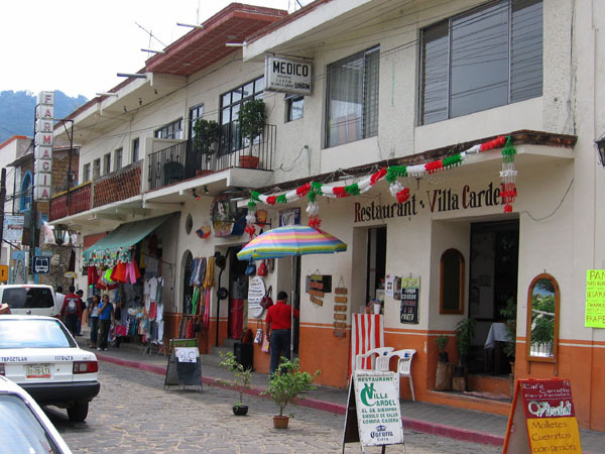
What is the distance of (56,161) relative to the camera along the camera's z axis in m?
37.8

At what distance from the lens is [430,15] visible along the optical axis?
45.1 ft

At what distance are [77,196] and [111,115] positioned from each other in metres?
3.15

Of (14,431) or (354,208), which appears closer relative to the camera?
(14,431)

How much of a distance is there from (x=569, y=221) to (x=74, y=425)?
7.16m

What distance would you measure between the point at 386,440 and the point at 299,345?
8522 mm

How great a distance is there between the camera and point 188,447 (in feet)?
30.0

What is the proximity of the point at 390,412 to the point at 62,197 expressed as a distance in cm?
2398

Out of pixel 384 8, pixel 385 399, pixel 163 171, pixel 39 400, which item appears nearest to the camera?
pixel 385 399

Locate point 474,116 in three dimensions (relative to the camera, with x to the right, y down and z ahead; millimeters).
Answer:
(2700, -1734, 12680)

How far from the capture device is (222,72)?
21.0 metres

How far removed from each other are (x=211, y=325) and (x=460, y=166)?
1069 cm

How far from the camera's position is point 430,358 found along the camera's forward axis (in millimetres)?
13297

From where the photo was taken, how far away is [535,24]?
38.7ft

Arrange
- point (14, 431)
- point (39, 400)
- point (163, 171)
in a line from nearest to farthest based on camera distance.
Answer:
point (14, 431), point (39, 400), point (163, 171)

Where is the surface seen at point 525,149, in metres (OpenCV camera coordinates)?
(2.90, -1.00, 10.47)

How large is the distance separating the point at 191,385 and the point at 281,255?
9.90 ft

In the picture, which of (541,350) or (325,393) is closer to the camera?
(541,350)

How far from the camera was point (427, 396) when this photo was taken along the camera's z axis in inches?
522

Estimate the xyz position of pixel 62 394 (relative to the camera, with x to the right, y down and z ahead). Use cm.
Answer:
(-301, 210, 1009)

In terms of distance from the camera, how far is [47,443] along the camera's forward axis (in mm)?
4398

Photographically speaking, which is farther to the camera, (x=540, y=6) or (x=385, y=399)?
(x=540, y=6)

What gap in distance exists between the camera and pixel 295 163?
56.9 ft
